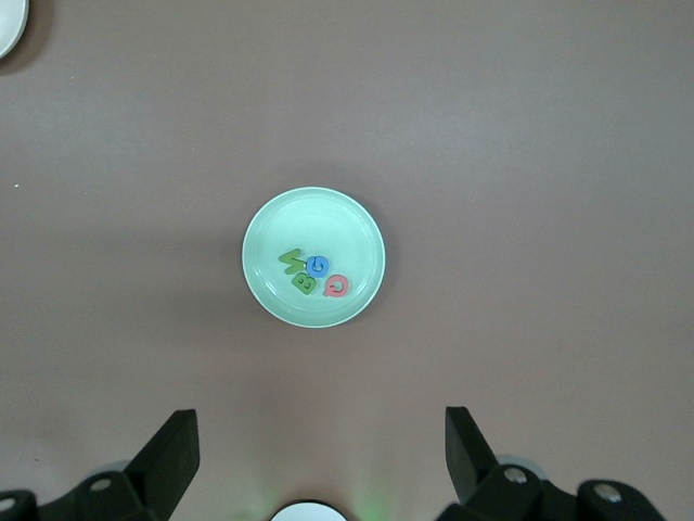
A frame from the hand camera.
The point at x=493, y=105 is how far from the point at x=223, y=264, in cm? Just about 43.6 cm.
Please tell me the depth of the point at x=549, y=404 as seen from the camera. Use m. 0.638 m or so.
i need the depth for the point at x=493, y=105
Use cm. I'd say 55.9 cm.
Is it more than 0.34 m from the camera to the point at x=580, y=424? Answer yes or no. yes
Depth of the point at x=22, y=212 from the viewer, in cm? The camera is 60.8 cm from the point at x=22, y=212.
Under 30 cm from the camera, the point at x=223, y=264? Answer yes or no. no
